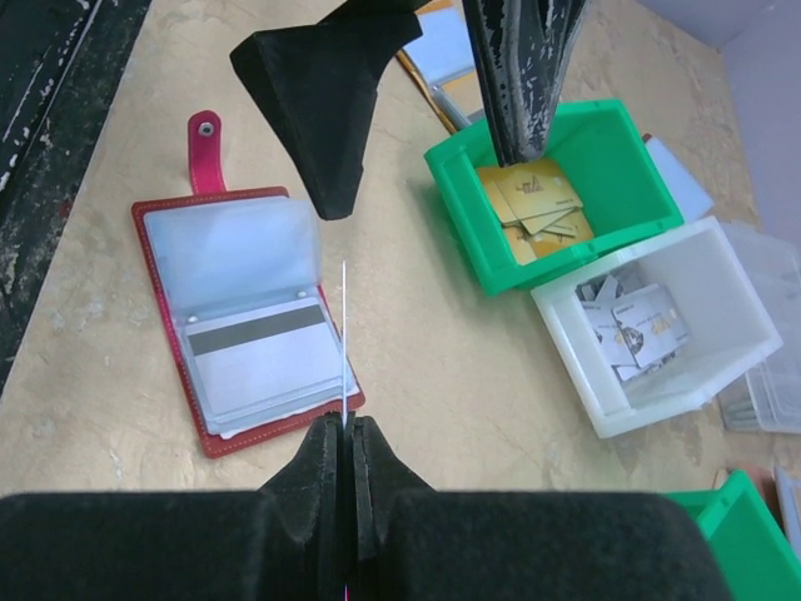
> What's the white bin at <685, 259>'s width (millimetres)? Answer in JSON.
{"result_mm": 121}
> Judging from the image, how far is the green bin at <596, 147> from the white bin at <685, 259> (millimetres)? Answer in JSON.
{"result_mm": 127}
